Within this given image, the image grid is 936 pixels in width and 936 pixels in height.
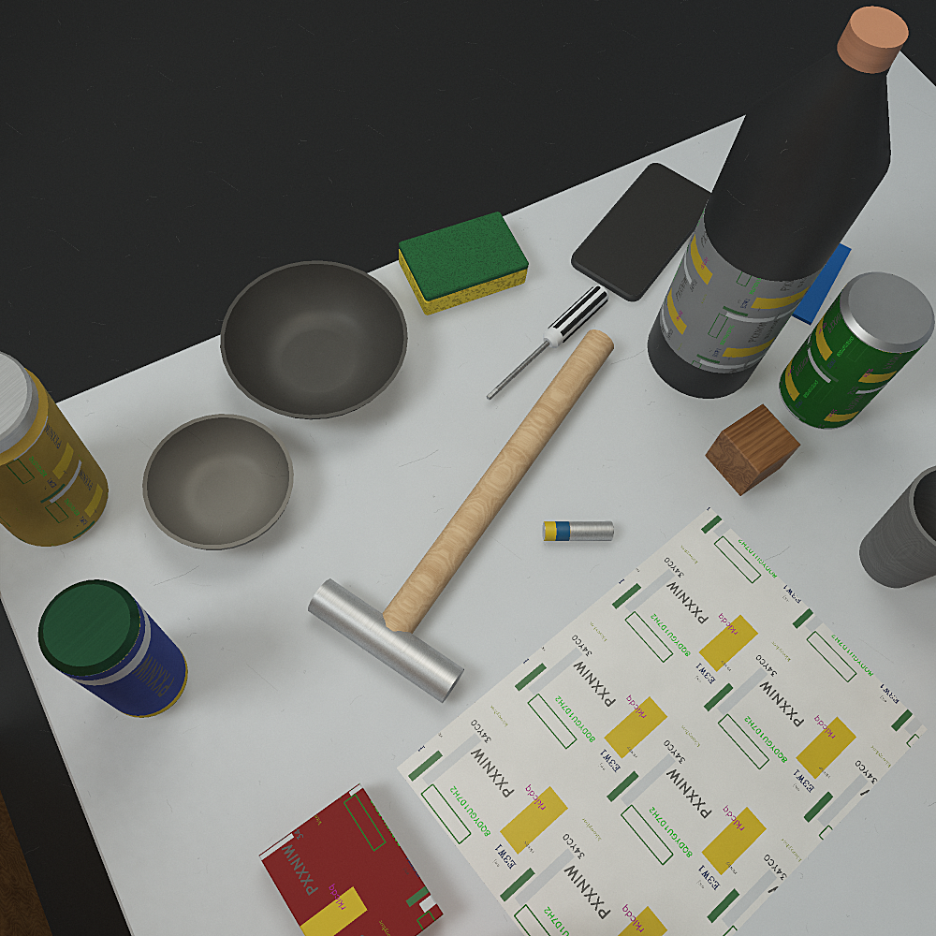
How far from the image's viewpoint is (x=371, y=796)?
1.956 ft

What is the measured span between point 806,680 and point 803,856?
0.12 m

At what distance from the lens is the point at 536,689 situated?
0.63 m

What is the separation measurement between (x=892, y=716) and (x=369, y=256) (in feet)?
3.78

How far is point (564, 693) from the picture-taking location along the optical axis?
632mm

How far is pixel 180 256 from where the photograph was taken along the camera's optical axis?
1532 mm

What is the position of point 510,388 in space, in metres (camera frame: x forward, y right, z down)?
(0.729, 0.033, -0.062)

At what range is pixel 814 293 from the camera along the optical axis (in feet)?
2.57

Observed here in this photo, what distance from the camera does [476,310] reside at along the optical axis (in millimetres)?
758

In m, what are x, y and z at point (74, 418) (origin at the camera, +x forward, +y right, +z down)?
(0.694, -0.294, -0.037)

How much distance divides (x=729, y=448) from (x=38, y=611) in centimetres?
49.8

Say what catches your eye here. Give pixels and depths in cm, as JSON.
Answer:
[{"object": "screwdriver", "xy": [563, 328], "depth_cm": 73.7}, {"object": "bowl", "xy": [314, 340], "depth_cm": 73.1}]

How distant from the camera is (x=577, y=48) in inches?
70.72

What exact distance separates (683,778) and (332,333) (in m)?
0.42

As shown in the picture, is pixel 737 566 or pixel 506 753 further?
pixel 737 566

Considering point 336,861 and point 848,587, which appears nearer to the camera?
point 336,861

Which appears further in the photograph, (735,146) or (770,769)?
(770,769)

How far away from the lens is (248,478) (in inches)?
26.71
